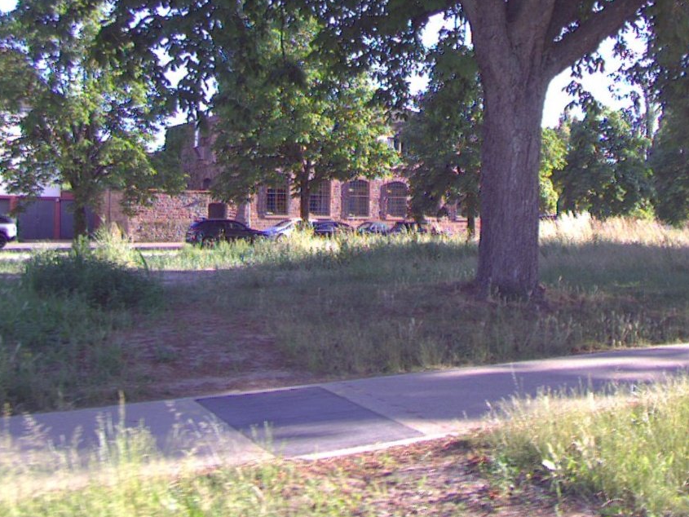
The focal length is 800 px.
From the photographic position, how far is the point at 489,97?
405 inches

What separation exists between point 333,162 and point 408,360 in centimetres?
3039

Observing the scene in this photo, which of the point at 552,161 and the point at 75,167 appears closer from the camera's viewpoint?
the point at 75,167

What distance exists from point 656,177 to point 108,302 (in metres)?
50.4

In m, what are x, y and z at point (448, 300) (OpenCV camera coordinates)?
(1.24, 0.48, 9.64)

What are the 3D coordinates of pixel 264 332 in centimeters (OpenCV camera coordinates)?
(-78, 69, 790)

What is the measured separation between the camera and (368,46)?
12.3 metres

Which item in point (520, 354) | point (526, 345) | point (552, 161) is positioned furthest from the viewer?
point (552, 161)

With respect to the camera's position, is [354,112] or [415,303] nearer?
[415,303]

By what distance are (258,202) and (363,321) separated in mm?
42197

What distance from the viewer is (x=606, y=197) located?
4610 centimetres

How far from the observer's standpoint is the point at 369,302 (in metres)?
9.57

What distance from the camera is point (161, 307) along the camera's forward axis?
9.23 m

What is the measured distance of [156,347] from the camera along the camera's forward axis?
23.4 ft

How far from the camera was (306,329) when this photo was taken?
27.1 ft

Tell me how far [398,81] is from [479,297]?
5.71 metres

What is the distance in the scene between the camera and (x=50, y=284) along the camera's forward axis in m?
10.9

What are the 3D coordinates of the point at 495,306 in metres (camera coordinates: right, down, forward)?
(1.81, 0.54, 9.68)

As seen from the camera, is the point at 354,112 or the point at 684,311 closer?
the point at 684,311

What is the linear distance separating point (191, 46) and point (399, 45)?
18.0 feet

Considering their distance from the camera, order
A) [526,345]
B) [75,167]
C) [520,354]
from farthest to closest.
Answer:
[75,167] → [526,345] → [520,354]

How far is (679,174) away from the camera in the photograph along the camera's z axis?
52.7 metres

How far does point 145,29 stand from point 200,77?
5.95 feet
